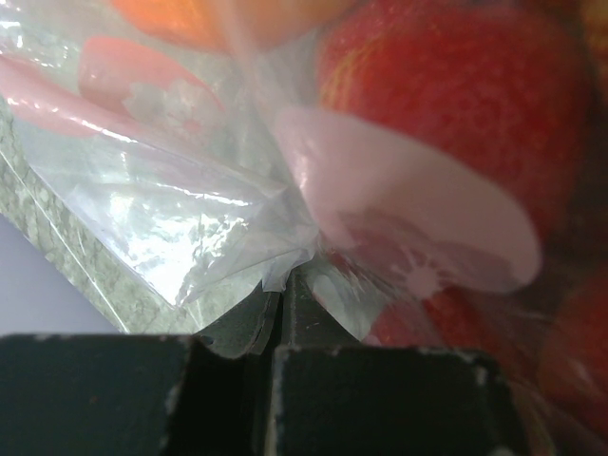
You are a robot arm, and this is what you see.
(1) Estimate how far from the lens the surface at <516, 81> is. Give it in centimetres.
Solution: 7.2 cm.
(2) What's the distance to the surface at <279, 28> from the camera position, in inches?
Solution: 4.2 in.
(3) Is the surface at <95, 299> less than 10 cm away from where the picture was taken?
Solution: No.
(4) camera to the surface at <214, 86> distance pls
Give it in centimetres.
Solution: 12.9 cm.
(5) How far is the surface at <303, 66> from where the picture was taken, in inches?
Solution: 4.2 in.
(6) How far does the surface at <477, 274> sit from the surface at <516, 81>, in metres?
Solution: 0.043 m.
